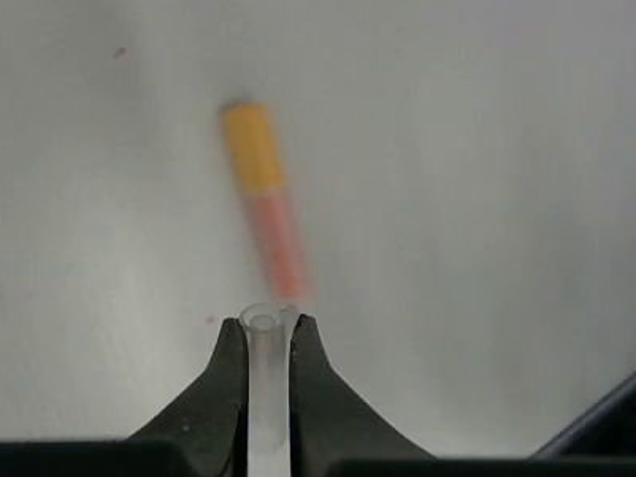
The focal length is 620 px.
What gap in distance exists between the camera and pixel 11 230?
26.1 centimetres

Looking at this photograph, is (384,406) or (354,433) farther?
(384,406)

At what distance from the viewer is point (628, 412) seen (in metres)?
0.529

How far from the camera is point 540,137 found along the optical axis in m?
0.456

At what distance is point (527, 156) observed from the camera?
44.9cm

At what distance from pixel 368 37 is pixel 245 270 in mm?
154

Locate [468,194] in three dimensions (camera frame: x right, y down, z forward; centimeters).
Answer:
(9.9, -2.9, 41.8)

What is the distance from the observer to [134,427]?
298 millimetres

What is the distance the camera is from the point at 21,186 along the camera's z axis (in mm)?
263

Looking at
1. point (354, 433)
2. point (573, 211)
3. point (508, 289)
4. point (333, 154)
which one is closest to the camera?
point (354, 433)

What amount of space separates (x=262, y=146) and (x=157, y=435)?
0.791 feet

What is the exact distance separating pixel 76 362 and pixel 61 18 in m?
0.155

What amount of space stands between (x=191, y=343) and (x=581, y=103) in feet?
1.140

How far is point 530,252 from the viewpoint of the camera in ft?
1.504

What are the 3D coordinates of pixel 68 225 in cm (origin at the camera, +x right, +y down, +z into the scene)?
(-11.3, -0.6, 27.5)

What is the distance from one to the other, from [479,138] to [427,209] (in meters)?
0.065

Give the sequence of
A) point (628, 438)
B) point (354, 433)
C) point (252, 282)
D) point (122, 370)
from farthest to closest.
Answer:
1. point (628, 438)
2. point (252, 282)
3. point (122, 370)
4. point (354, 433)

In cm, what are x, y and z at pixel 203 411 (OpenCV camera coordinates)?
(-1.7, 2.5, 8.9)

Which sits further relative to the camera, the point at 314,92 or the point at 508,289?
the point at 508,289

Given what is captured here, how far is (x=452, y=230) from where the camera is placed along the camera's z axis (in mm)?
412

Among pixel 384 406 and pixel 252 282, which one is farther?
pixel 384 406

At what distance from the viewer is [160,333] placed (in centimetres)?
30.3

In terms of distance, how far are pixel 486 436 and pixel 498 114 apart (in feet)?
0.738
